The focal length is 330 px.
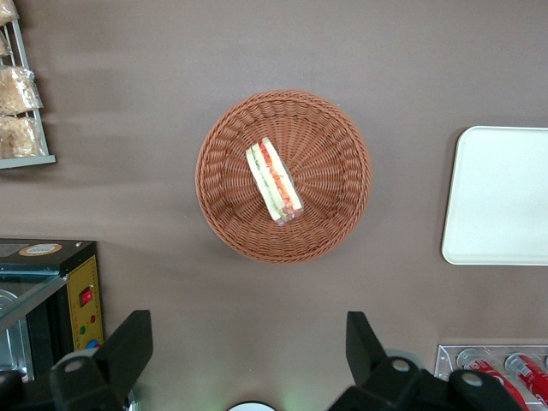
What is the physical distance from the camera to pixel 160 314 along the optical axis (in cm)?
66.5

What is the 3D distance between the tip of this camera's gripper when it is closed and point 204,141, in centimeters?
42.0

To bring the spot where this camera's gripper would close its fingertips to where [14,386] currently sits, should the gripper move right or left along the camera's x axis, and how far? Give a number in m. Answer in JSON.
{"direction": "left", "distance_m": 0.065}

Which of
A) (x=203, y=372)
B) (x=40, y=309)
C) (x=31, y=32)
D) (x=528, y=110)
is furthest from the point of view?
(x=203, y=372)

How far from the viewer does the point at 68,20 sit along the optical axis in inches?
21.25

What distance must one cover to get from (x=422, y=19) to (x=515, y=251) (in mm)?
473

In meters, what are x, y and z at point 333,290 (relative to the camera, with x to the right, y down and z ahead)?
(0.114, 0.162, 0.665)

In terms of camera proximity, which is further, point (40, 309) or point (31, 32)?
point (31, 32)

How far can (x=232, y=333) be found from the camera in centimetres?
68.0

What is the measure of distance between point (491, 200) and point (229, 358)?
0.610 meters

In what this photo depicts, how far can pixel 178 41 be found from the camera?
55.2 centimetres

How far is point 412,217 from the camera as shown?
635 millimetres

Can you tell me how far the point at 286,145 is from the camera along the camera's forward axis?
57.4cm

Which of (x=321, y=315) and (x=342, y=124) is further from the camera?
(x=321, y=315)

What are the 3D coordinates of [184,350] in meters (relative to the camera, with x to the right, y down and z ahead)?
(-0.190, 0.291, 0.685)

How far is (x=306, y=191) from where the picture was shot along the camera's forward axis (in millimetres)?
601

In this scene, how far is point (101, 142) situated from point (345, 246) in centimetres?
48.6

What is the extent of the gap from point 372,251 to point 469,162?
0.795ft

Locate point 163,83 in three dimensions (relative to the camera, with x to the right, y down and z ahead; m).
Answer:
(-0.192, -0.217, 0.566)

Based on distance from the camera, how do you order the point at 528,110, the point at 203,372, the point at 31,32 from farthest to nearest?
the point at 203,372 > the point at 528,110 > the point at 31,32

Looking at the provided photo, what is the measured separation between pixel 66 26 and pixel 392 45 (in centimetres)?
54.3

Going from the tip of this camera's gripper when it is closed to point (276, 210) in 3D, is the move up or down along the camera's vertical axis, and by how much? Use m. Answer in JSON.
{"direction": "up", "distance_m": 0.052}

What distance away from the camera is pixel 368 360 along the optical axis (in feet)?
0.371

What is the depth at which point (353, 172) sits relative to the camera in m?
0.574

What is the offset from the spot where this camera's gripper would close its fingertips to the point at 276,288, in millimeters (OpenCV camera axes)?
(13, 105, 497)

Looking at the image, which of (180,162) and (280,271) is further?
(280,271)

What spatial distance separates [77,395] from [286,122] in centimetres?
52.8
